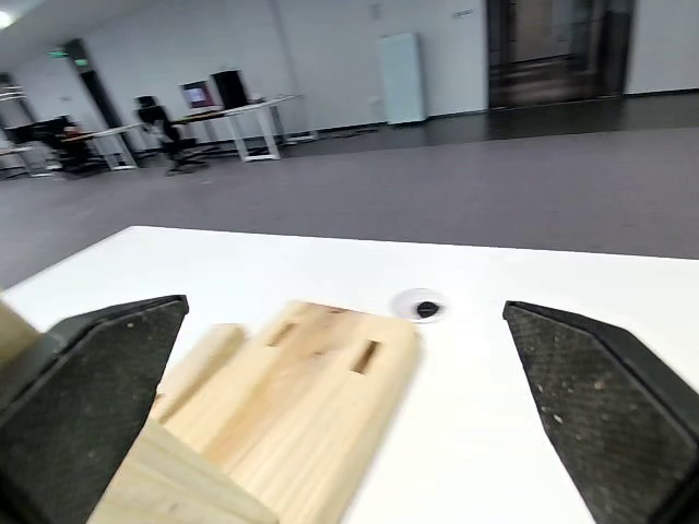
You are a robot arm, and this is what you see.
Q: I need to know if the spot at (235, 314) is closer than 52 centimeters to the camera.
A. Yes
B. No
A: A
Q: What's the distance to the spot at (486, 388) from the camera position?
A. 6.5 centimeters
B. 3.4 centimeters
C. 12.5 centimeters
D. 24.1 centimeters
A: D
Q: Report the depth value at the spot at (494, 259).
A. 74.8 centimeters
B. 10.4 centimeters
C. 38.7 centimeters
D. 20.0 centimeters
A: C
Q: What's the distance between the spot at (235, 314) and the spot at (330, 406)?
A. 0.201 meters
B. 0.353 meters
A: A
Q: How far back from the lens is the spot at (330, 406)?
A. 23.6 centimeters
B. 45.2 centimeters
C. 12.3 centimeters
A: A
